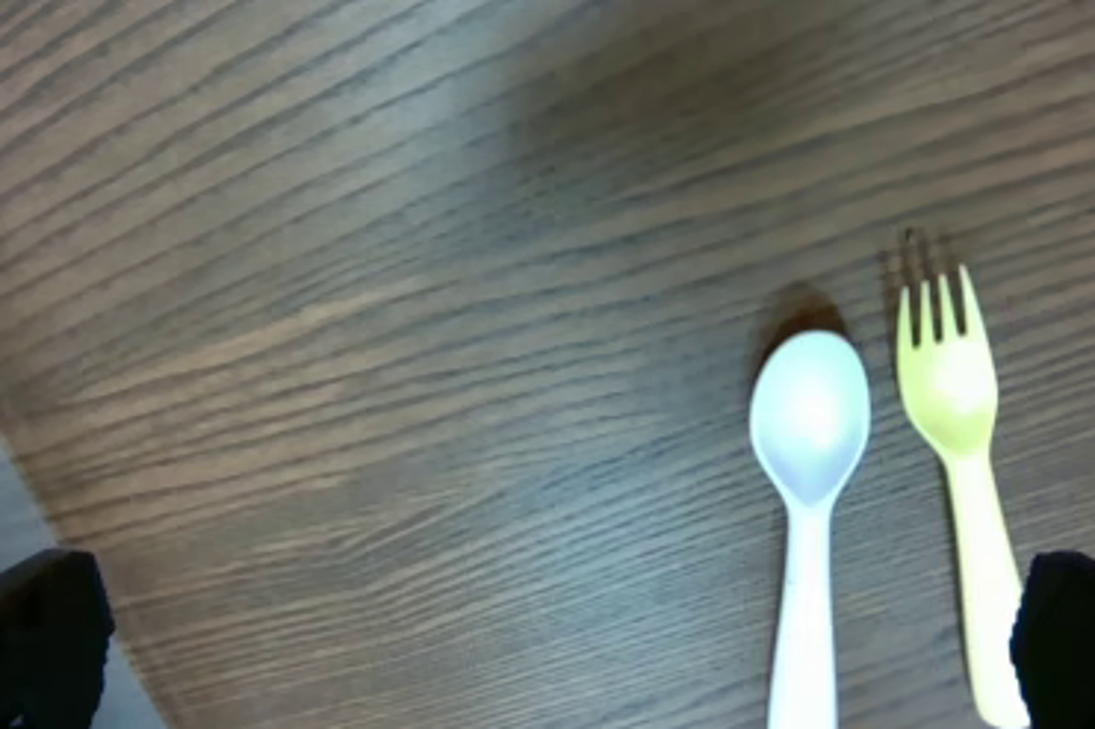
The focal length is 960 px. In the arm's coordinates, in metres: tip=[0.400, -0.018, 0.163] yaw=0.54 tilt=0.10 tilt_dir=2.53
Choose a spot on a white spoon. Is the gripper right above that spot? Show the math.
White spoon: pixel (813, 382)
Going straight down, the gripper lands at: (575, 175)
Gap right in the image ≈ 0.065 m
Gap up in the image ≈ -0.053 m
Image right, in the arm's axes = (cos(yaw), sin(yaw)) = (cos(0.54), sin(0.54)) = (0.858, 0.514)
Image up, in the arm's axes = (-sin(yaw), cos(yaw)) = (-0.514, 0.858)
Move = gap right × image right + gap up × image up = 0.065 × (0.858, 0.514) + (-0.053) × (-0.514, 0.858) = (0.083, -0.012) m
Target = tip + move = (0.400, -0.018) + (0.083, -0.012) = (0.483, -0.030) m
Distance to move = √(0.083² + (-0.012)²) = 0.084 m
Lined up (within 0.02 m)? 0.084 ≥ 0.02, so no
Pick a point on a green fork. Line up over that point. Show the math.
Green fork: pixel (945, 361)
Going straight down, the gripper lands at: (575, 175)
Gap right in the image ≈ 0.101 m
Gap up in the image ≈ -0.048 m
Image right, in the arm's axes = (cos(yaw), sin(yaw)) = (cos(0.54), sin(0.54)) = (0.858, 0.514)
Image up, in the arm's axes = (-sin(yaw), cos(yaw)) = (-0.514, 0.858)
Move = gap right × image right + gap up × image up = 0.101 × (0.858, 0.514) + (-0.048) × (-0.514, 0.858) = (0.111, 0.011) m
Target = tip + move = (0.400, -0.018) + (0.111, 0.011) = (0.511, -0.007) m
Distance to move = √(0.111² + 0.011²) = 0.112 m
Lined up to begin with (within 0.02 m)? 0.112 ≥ 0.02, so no
